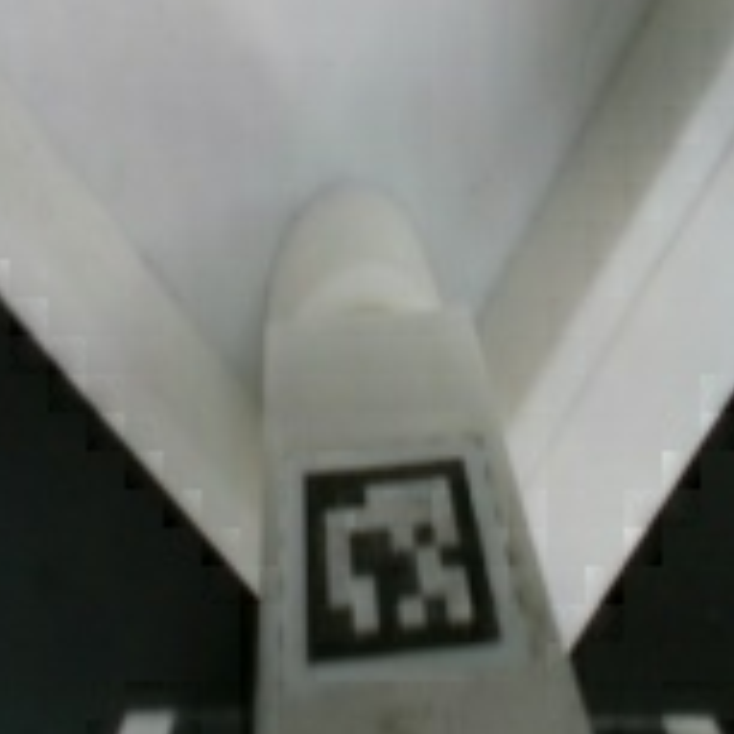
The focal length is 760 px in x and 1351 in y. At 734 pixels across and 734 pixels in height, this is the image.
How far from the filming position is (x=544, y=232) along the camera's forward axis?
0.14 meters

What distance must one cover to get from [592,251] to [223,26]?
0.221 ft

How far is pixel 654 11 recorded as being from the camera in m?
0.14

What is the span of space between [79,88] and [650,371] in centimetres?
10.2

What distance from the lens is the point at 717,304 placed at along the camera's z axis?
12.6 centimetres

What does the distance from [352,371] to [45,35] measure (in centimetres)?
7.1

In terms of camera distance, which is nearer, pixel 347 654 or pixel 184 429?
pixel 347 654

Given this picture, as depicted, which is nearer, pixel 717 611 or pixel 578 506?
pixel 578 506

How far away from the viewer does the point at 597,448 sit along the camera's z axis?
0.13 metres

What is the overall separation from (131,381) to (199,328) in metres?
0.02

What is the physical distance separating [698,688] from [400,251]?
0.10 m

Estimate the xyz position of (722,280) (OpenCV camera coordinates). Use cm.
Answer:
(5.8, -0.8, 12.5)

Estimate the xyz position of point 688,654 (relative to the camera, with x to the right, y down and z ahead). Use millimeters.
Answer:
(75, 38, 178)

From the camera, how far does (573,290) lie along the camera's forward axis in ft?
0.42

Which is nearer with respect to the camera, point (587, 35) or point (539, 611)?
point (539, 611)

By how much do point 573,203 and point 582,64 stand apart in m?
0.02

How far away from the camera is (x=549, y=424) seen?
0.13 m

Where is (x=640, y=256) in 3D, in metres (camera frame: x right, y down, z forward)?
(0.044, -0.010, 0.123)

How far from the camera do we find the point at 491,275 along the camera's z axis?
0.15 metres

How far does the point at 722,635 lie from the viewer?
0.585ft

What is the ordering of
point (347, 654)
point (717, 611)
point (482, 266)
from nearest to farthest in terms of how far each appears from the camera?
point (347, 654) → point (482, 266) → point (717, 611)

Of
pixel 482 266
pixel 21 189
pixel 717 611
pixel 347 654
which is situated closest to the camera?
pixel 347 654

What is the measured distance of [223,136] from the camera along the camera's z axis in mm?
138
